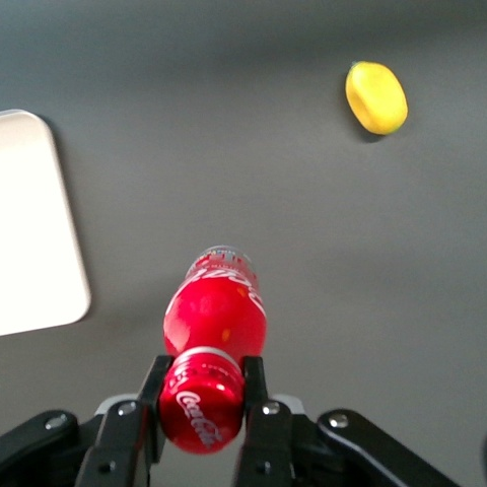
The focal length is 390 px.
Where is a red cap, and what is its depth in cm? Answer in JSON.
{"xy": [201, 398], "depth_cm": 11.8}
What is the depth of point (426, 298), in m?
0.496
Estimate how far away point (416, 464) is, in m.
0.084
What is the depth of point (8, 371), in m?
0.513
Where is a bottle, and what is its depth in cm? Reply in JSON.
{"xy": [215, 317], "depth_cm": 16.1}
